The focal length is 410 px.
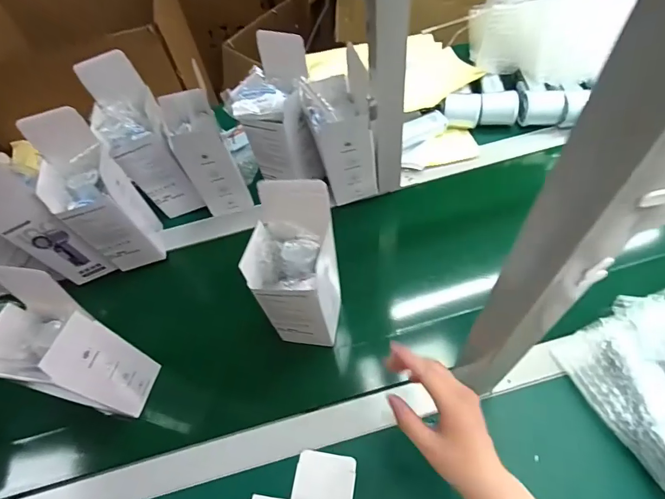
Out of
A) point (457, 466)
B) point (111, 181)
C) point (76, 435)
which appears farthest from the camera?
point (76, 435)

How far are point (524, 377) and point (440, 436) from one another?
232mm

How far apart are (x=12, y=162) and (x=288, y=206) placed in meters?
0.691

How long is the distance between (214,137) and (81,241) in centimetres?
23.8

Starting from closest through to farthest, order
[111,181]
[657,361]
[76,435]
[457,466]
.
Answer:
[457,466] < [657,361] < [111,181] < [76,435]

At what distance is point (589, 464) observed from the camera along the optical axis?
46.9cm

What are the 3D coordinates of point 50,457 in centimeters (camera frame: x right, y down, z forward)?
(-45.3, 33.3, 65.9)

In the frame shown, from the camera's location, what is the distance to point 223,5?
1.637m

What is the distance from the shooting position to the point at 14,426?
2.032 ft

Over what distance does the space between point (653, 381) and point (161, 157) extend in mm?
680

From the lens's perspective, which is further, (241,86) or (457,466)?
(241,86)

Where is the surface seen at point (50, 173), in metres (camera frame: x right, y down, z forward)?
(-0.352, -0.096, 0.512)

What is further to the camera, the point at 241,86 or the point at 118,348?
the point at 241,86

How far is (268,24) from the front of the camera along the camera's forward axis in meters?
1.585

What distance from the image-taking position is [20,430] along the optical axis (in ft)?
2.052

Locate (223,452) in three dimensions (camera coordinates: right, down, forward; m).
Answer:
(-0.141, 0.260, 0.527)

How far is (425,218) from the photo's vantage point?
31.89 inches

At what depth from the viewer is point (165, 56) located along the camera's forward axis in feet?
2.452

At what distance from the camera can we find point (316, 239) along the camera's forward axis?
44.8 cm

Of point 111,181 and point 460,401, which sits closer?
point 460,401

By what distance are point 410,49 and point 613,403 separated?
0.711 meters

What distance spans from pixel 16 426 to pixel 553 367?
76.9 centimetres

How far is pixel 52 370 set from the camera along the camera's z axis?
398 mm
